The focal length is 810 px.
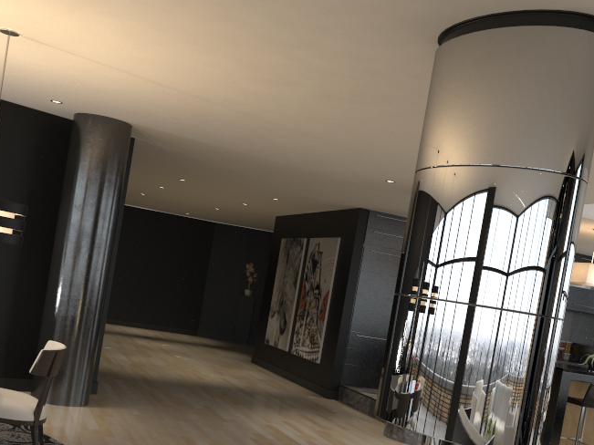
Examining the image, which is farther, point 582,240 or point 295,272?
point 295,272

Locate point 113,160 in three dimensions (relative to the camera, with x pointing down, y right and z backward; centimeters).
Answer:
(-57, -172, -766)

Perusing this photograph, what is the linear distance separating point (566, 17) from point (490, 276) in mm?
1109

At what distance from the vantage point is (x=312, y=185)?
32.8ft

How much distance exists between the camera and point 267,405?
961cm

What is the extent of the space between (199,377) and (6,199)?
4436mm

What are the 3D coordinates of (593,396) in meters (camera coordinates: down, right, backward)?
(1.93, 3.30, -8.83)

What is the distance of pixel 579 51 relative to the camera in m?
3.42

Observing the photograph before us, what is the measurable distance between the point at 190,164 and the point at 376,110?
4.64 meters

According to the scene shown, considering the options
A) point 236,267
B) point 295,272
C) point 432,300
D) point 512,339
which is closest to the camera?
point 512,339

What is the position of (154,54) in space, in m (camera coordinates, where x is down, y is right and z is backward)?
(-1.04, -0.89, -5.17)

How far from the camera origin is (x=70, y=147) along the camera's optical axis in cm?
769

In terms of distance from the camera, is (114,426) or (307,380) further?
(307,380)

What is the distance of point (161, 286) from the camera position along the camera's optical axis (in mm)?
18644

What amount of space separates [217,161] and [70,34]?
4.33 m

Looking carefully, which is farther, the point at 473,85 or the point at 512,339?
the point at 473,85

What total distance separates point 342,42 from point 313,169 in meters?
4.38

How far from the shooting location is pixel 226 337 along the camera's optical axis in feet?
62.1

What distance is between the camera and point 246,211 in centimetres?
1491

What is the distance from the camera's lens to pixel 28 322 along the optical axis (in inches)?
309

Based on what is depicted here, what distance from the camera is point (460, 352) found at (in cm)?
340

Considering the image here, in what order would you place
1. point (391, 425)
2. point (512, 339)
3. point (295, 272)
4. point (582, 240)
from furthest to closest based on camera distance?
point (295, 272), point (582, 240), point (391, 425), point (512, 339)

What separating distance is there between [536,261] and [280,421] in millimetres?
5693
